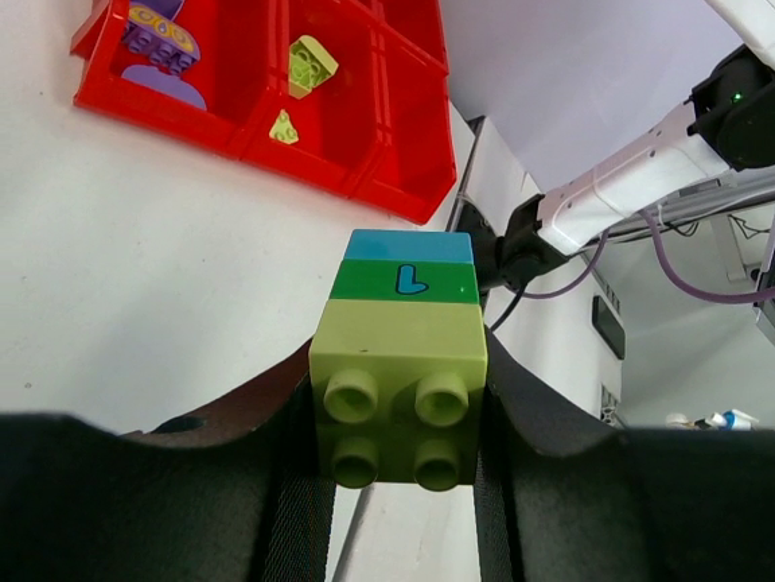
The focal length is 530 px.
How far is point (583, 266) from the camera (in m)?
1.034
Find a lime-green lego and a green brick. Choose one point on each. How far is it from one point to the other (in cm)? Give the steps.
Lime-green lego: pixel (398, 367), depth: about 9.1 cm
Green brick: pixel (363, 279), depth: about 11.3 cm
Offset across the image: about 1.7 cm
Depth offset = 11.3 - 9.1 = 2.2 cm
Distance = sqrt(offset across the image^2 + depth offset^2) = sqrt(1.7^2 + 2.2^2) = 2.8 cm
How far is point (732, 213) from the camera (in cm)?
85.3
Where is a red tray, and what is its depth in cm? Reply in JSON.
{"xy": [374, 134], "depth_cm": 49.8}
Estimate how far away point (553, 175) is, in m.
0.906
